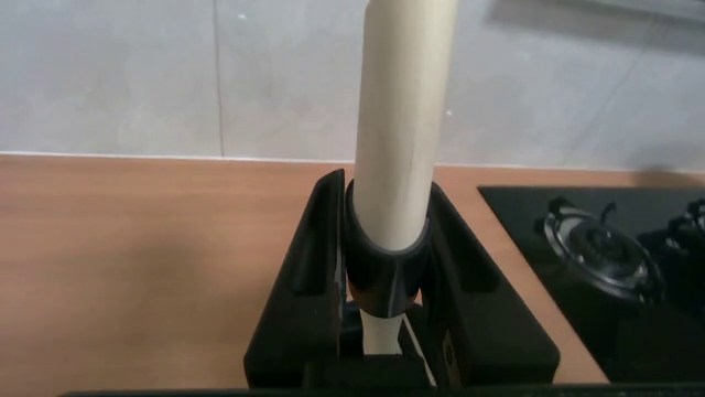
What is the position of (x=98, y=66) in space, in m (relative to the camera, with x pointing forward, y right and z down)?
(0.459, -0.328, -0.173)

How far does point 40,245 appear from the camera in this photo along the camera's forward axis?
1.271ft

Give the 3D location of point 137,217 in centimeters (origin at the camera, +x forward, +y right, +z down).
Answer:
(44.5, -26.9, 2.2)

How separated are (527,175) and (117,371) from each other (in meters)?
0.779

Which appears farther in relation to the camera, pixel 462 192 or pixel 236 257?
pixel 462 192

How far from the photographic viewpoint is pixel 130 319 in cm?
35.7

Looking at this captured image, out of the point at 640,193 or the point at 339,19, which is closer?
the point at 339,19

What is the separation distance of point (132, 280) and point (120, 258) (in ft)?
0.112

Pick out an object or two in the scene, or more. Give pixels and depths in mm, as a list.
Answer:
- black cooktop (617, 254): 623 mm

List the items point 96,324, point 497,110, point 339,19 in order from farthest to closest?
point 497,110
point 339,19
point 96,324

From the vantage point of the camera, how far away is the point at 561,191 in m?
0.760

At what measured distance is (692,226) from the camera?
29.86 inches

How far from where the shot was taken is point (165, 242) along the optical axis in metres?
0.432

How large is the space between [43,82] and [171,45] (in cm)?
17.2

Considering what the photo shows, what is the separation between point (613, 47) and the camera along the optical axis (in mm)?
623

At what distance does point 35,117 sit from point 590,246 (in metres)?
0.887

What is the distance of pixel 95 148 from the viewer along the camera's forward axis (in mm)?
533

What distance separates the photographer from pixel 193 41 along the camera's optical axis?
462 mm
